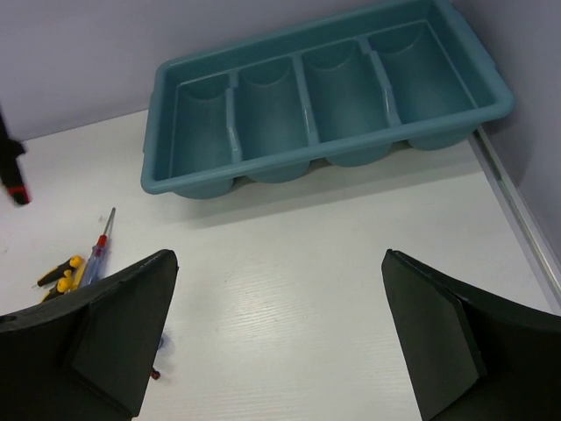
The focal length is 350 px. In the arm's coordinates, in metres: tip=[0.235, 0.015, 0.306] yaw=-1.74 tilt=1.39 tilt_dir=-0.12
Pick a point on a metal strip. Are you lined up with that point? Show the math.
Metal strip: pixel (513, 210)
Spot straight below the gripper: (337, 354)
Gap right in the picture: about 0.249 m
Gap up in the picture: about 0.176 m
Picture right, in the arm's axes = (cos(yaw), sin(yaw)) = (cos(-1.74), sin(-1.74)) = (-0.168, -0.986)
Picture up, in the arm's axes = (-sin(yaw), cos(yaw)) = (0.986, -0.168)
Move = gap right * picture right + gap up * picture up = 0.249 * (-0.168, -0.986) + 0.176 * (0.986, -0.168) = (0.132, -0.275) m
Target = tip + move = (0.235, 0.015) + (0.132, -0.275) = (0.367, -0.260) m
Distance to move = sqrt(0.132^2 + (-0.275)^2) = 0.305 m
Lined up (within 0.02 m)? 0.305 >= 0.02, so no
